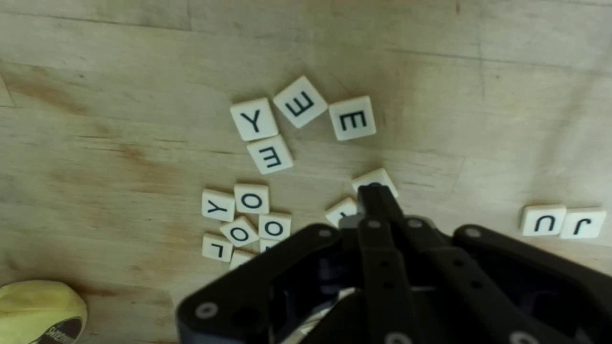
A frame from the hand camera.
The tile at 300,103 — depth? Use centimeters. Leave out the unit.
15.8
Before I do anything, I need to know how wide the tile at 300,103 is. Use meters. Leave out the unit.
0.019
